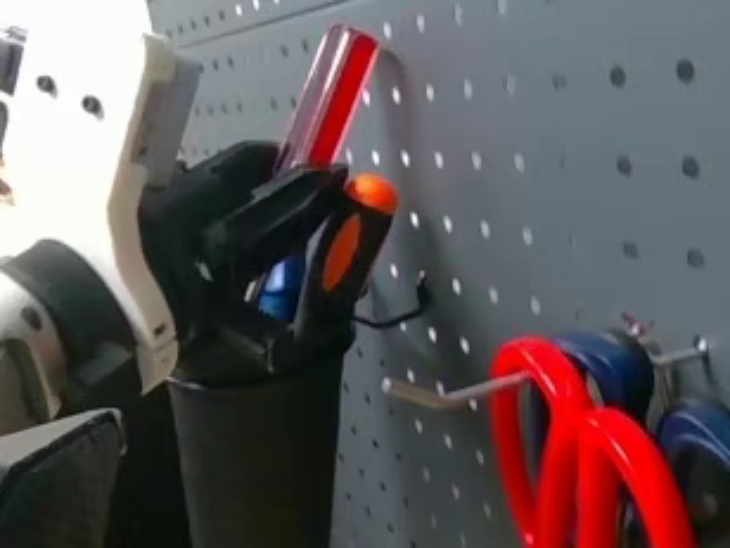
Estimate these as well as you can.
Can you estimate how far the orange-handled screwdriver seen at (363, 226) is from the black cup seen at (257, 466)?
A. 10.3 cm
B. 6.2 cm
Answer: A.
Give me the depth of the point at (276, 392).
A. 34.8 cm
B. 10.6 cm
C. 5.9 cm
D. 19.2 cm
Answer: A.
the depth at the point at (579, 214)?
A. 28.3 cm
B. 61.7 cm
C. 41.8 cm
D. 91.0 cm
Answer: A.
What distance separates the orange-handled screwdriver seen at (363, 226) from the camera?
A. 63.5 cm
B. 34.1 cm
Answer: B.
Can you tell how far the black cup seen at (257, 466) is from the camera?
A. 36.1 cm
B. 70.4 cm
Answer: A.
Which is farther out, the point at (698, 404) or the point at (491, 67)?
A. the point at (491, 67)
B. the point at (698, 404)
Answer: A.
